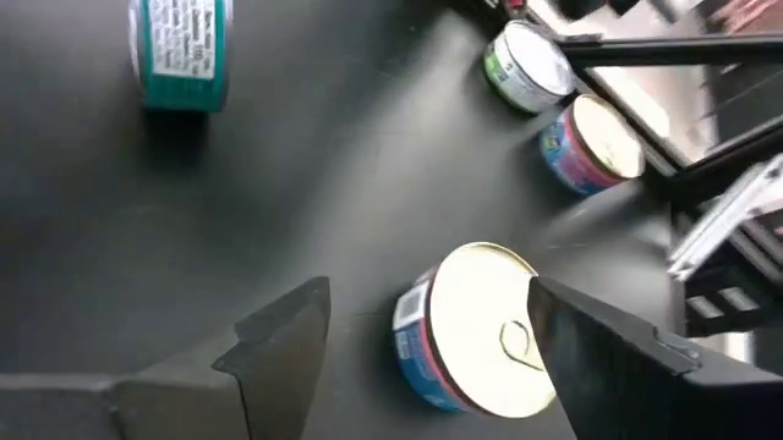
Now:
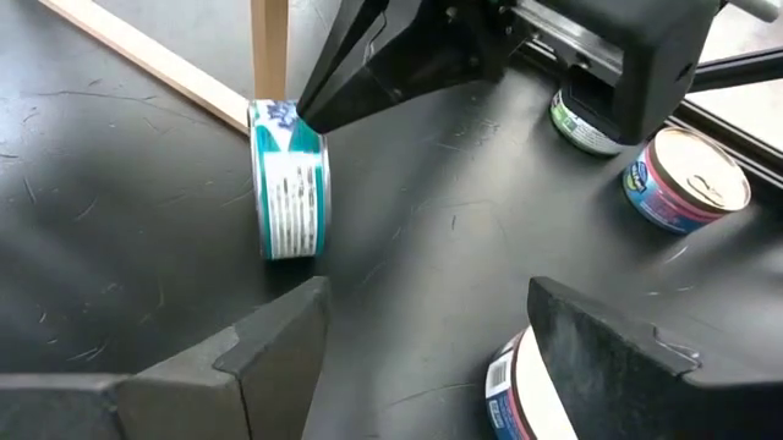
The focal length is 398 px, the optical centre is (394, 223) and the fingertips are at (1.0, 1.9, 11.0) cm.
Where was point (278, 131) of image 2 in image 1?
out of view
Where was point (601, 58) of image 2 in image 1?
out of view
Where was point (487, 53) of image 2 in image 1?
out of view
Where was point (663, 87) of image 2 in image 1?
out of view
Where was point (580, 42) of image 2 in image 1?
out of view
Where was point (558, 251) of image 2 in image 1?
[476, 198]
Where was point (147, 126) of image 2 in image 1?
out of view
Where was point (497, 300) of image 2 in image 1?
[414, 235]
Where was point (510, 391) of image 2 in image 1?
[422, 320]
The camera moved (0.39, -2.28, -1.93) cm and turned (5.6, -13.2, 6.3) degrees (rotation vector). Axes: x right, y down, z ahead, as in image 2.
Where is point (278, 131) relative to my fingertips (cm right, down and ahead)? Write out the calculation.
Same point in image 1: out of view, so can't triangulate
Estimated depth ≈ 17.8 cm
Right of the camera = (x − centre x) × depth ÷ focal length = (278 − 394) × 17.8 ÷ 398 = -5.2 cm
Down from the camera = (y − centre y) × depth ÷ focal length = (131 − 223) × 17.8 ÷ 398 = -4.1 cm
From the fingertips = (right, down, depth) − fingertips = (-5.2, -4.1, 17.8) − (1.0, 1.9, 11.0) = (-6.2, -6.0, 6.8) cm
Between the fingers? no
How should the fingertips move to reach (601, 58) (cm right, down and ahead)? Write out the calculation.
Same point in image 1: out of view, so can't triangulate
Estimated depth ≈ 12.4 cm
Right of the camera = (x − centre x) × depth ÷ focal length = (601 − 394) × 12.4 ÷ 398 = 6.4 cm
Down from the camera = (y − centre y) × depth ÷ focal length = (58 − 223) × 12.4 ÷ 398 = -5.1 cm
From the fingertips = (right, down, depth) − fingertips = (6.4, -5.1, 12.4) − (1.0, 1.9, 11.0) = (5.4, -7.0, 1.4) cm
Between the fingers? no
